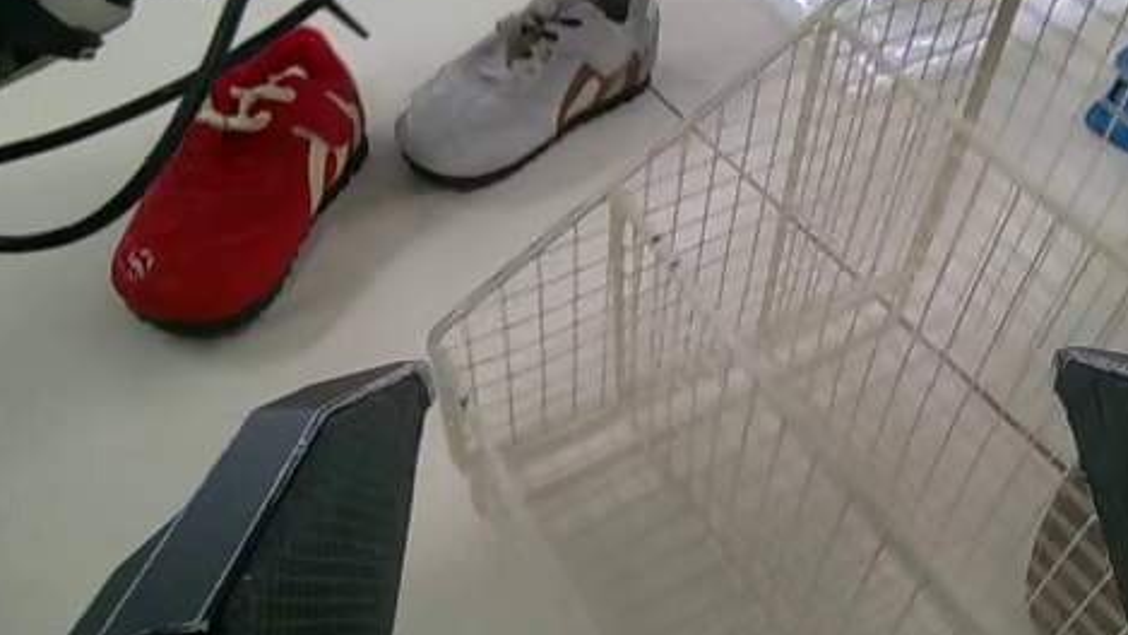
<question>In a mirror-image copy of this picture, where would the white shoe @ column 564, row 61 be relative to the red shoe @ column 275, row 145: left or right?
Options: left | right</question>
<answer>left</answer>
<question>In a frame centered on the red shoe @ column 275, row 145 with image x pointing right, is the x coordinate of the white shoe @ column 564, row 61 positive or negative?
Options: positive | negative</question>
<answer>positive</answer>
